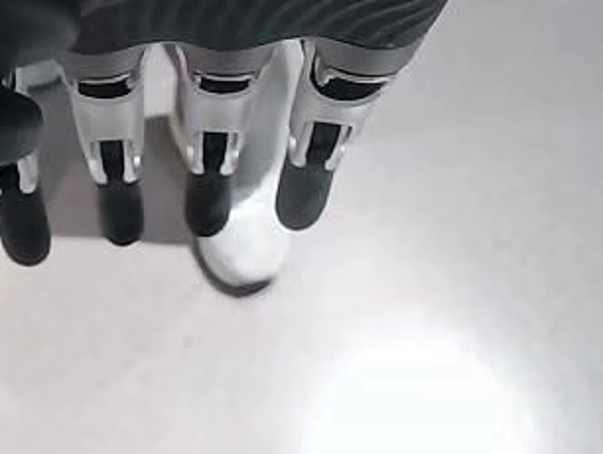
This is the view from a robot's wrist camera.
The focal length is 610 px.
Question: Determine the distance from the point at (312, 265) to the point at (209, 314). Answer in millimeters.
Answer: ~115 millimeters

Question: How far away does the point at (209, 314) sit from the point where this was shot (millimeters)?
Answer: The depth is 593 millimeters.

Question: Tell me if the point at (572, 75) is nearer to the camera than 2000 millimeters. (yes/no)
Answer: Yes

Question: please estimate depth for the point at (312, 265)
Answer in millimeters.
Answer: It's 627 millimeters away.

